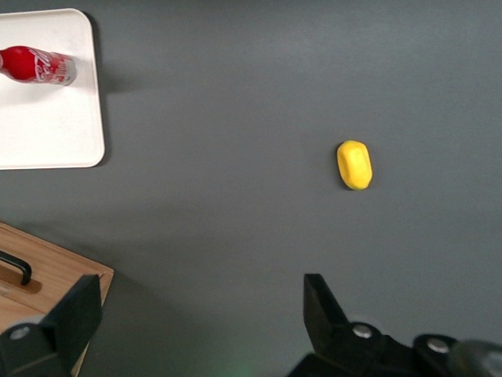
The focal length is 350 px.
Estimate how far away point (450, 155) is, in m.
0.567
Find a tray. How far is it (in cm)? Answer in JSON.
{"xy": [28, 141], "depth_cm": 61.7}
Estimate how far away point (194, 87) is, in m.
0.578
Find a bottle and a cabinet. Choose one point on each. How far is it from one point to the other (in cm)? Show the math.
Bottle: pixel (29, 65), depth ≈ 46.9 cm
Cabinet: pixel (9, 284), depth ≈ 50.3 cm
Gap in the image plane ≈ 31.6 cm
Depth gap = 50.3 − 46.9 = 3.4 cm
Straight-line distance = √(gap in the image plane² + depth gap²) = √(31.6² + 3.4²) = 31.8 cm
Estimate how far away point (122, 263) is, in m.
0.648
